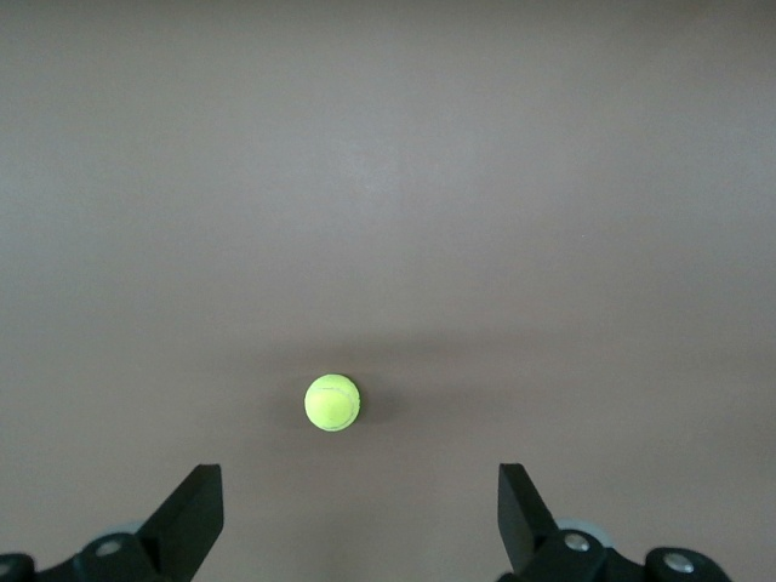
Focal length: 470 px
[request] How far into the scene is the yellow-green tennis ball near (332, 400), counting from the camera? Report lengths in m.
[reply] About 0.551 meters
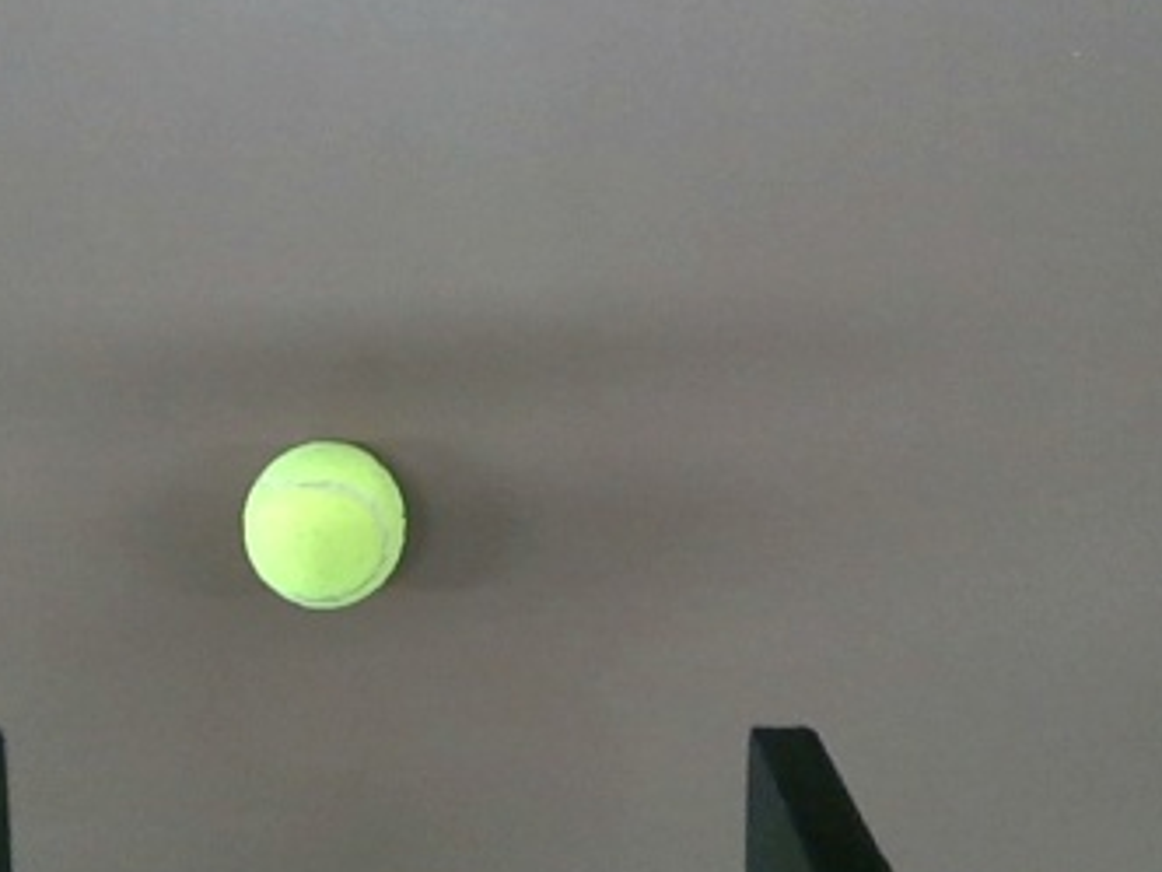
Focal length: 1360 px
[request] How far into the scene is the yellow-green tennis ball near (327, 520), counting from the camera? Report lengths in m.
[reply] About 0.541 meters
